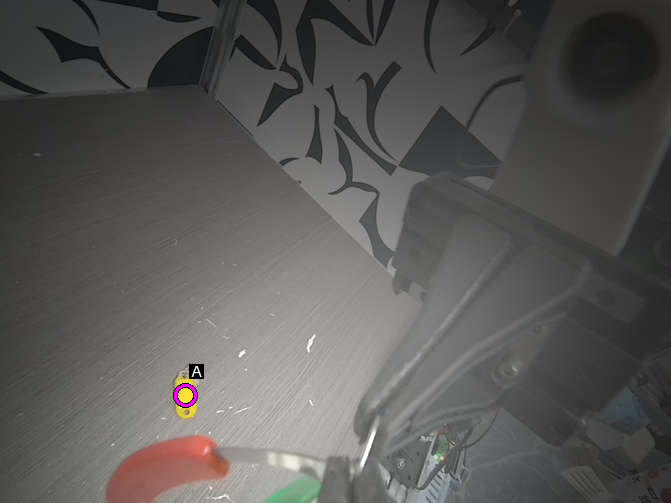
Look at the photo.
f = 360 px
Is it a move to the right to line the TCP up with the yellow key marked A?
no
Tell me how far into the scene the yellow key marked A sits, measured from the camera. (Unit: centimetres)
~42.1cm
